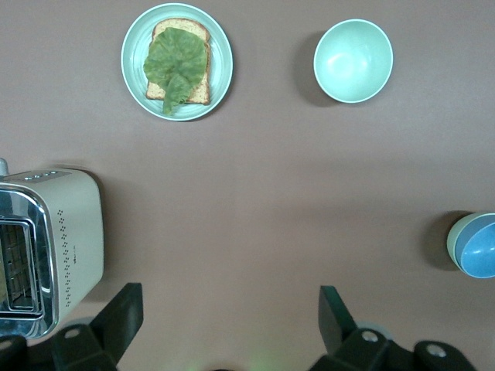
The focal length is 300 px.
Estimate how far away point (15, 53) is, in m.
0.549
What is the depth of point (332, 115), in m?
0.576
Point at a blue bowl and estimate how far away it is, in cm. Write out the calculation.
Pixel: (479, 249)
Opposite edges: (470, 214), (470, 276)
Apparent span = 276 - 214 = 62 px
Physical span ≈ 12.1 cm
Distance from the camera = focal length · physical span / apparent span = 300 · 12.1 / 62 = 58.5 cm
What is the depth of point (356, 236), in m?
0.627
